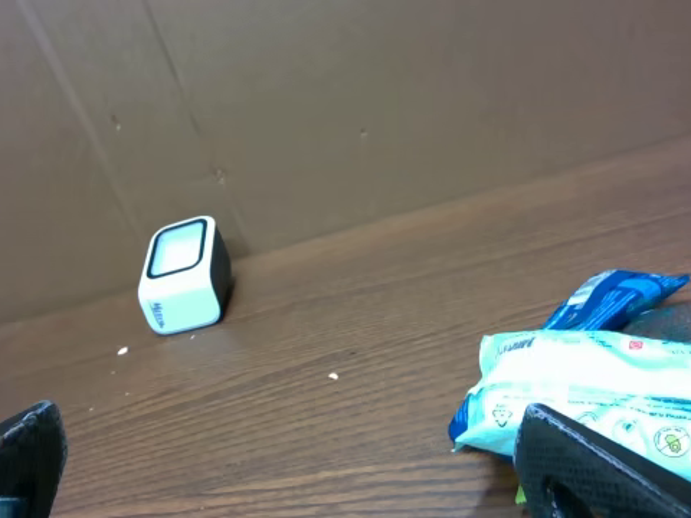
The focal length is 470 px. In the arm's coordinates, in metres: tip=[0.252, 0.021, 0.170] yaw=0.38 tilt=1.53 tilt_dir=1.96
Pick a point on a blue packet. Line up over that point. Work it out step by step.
Blue packet: pixel (619, 292)
Going straight down, the gripper lands: below the picture
Offset right in the picture ≈ 0.177 m
Offset up in the picture ≈ 0.191 m
Picture right, in the arm's axes = (cos(yaw), sin(yaw)) = (cos(0.38), sin(0.38)) = (0.929, 0.371)
Picture up, in the arm's axes = (-sin(yaw), cos(yaw)) = (-0.371, 0.929)
Move = offset right × picture right + offset up × picture up = 0.177 × (0.929, 0.371) + 0.191 × (-0.371, 0.929) = (0.094, 0.243) m
New position = tip + move = (0.252, 0.021) + (0.094, 0.243) = (0.346, 0.264) m
Length of the move = √(0.094² + 0.243²) = 0.261 m
Lined up to begin with (within 0.02 m)? 0.261 ≥ 0.02, so no
